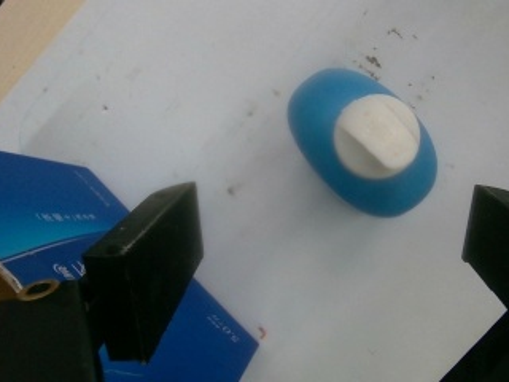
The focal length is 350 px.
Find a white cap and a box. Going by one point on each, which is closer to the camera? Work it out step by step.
White cap: at (377, 131), depth ≈ 12.3 cm
Box: at (40, 209), depth ≈ 23.3 cm
Comparison: 12.3 < 23.3
Closer to the camera: white cap
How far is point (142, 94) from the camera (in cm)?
34.1
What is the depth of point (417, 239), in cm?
31.3
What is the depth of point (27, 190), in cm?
23.8
